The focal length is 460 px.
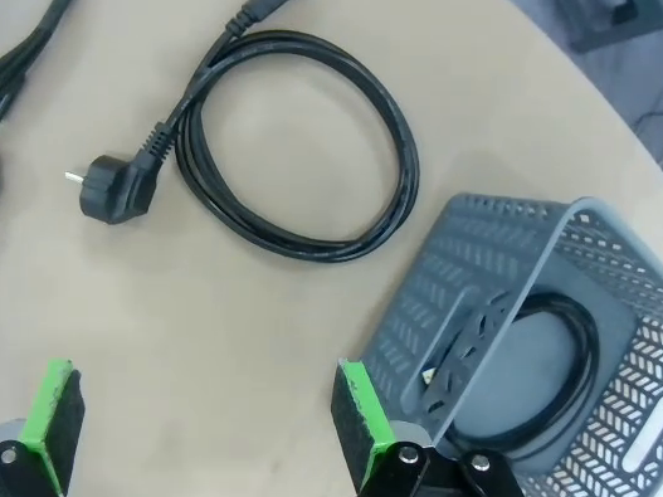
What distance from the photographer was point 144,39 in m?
0.25

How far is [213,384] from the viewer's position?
303 millimetres

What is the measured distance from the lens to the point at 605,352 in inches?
15.99

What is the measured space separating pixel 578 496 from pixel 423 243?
335 millimetres

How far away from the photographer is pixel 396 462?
87 millimetres

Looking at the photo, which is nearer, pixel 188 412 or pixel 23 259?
pixel 23 259

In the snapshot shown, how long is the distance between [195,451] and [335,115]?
261 mm

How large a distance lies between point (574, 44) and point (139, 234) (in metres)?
1.48

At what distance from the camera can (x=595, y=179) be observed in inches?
13.40

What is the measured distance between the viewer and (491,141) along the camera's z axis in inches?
12.26

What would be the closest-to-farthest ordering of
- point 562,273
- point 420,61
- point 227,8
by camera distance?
point 227,8 < point 420,61 < point 562,273

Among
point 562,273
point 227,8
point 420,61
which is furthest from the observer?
point 562,273

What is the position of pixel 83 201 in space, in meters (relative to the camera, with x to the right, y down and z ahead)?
(-0.142, -0.026, 0.234)

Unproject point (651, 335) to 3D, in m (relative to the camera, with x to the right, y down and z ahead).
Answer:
(0.337, 0.093, 0.393)

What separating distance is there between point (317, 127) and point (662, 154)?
1.77 meters

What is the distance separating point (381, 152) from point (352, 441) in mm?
219

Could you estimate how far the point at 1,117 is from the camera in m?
0.23

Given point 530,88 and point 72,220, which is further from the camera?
point 530,88

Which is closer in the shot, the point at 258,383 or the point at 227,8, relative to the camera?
the point at 227,8

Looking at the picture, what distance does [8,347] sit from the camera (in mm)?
264

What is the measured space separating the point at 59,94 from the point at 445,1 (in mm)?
266

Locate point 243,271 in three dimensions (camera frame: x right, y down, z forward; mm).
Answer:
(-57, 15, 291)

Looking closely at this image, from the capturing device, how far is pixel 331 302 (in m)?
0.31
